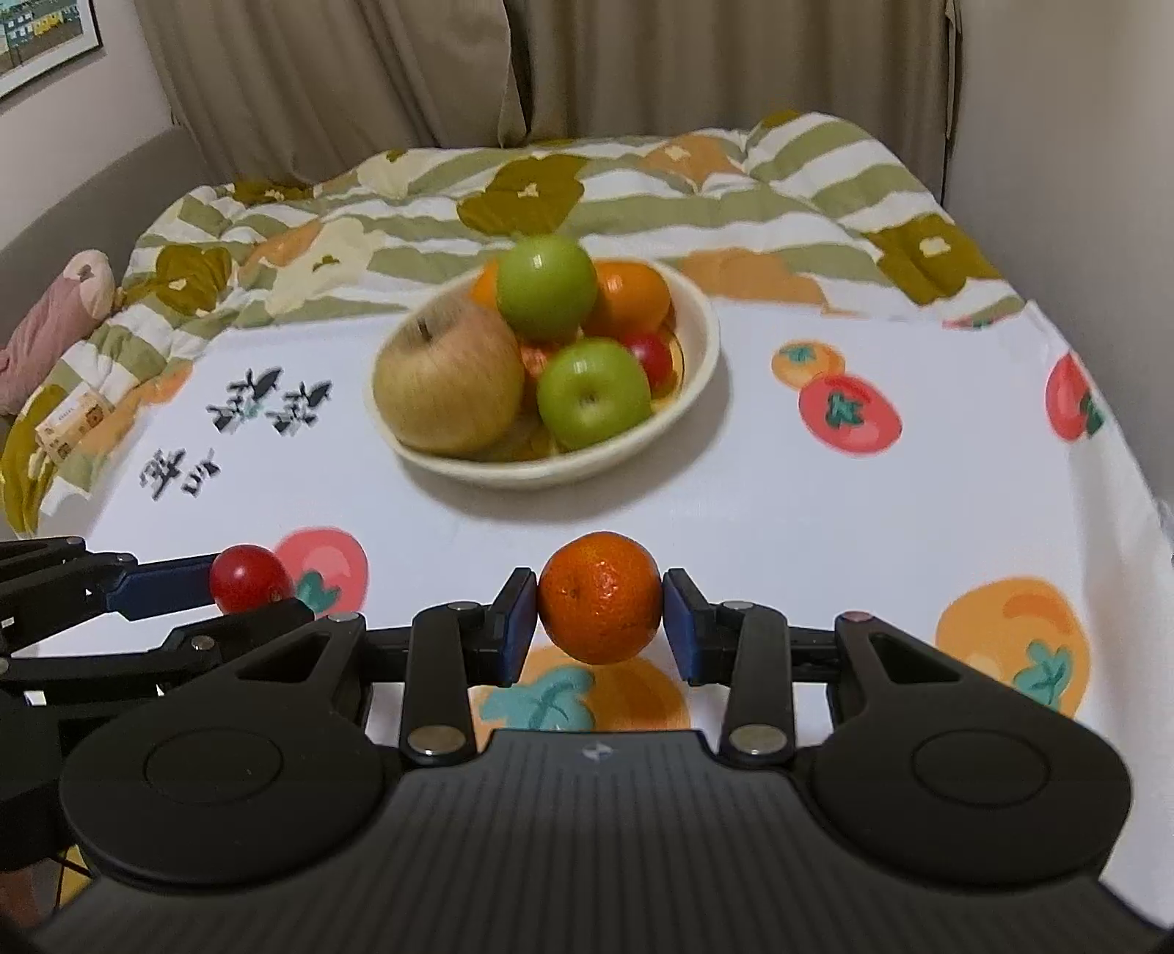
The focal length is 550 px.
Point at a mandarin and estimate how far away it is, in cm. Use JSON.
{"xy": [600, 596], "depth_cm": 12.9}
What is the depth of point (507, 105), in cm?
102.6
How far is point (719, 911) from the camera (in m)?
0.032
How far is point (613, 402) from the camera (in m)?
0.239
